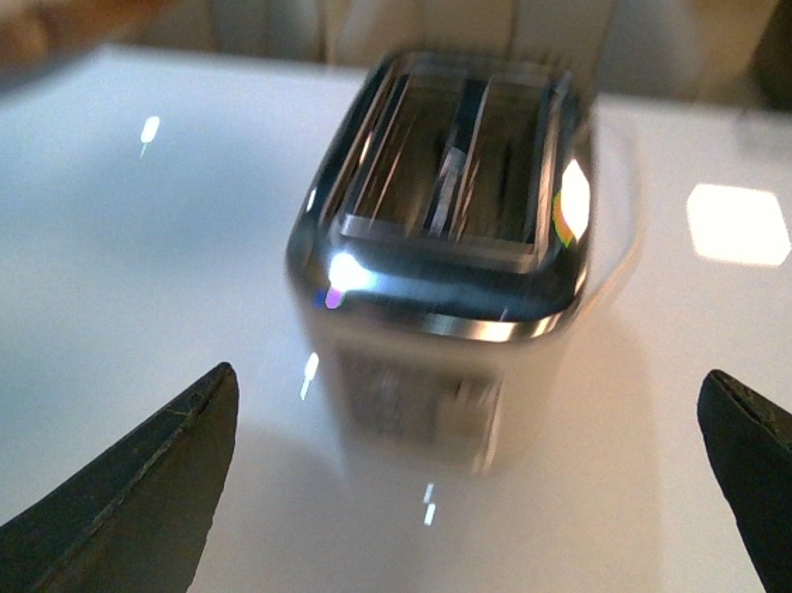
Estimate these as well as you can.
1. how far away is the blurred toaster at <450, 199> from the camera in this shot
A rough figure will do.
29 centimeters
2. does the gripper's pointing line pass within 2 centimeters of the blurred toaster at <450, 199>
no
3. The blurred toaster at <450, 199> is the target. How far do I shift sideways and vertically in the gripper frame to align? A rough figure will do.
1 centimeter right, then 5 centimeters down
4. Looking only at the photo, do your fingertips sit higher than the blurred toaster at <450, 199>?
no
